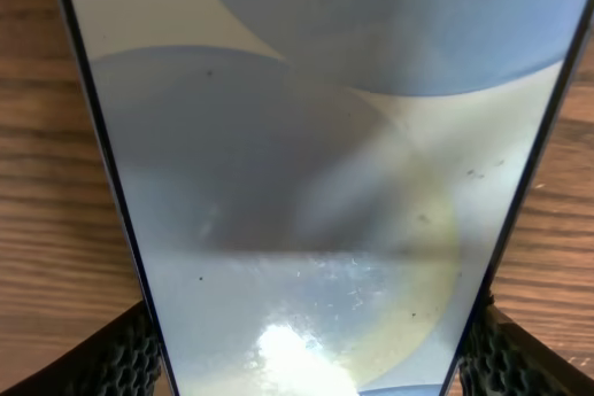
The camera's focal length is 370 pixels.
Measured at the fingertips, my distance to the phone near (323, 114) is 5.6 cm.
